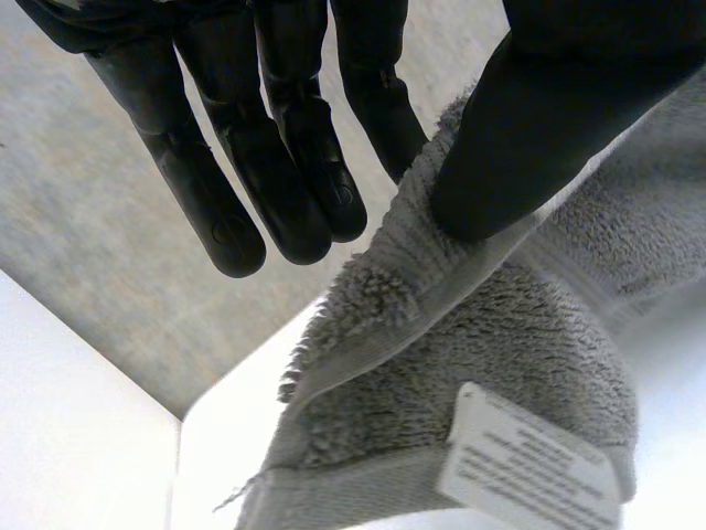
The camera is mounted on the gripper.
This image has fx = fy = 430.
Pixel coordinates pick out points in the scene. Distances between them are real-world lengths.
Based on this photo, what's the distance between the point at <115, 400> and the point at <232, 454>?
0.208 m.
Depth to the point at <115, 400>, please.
0.622 m.
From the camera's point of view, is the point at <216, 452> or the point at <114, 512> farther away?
The point at <216, 452>.
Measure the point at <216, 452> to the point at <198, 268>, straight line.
0.284 m.
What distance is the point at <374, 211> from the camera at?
0.779 m.
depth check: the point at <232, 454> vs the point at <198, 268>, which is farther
The point at <198, 268>.
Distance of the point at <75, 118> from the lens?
0.600 m.
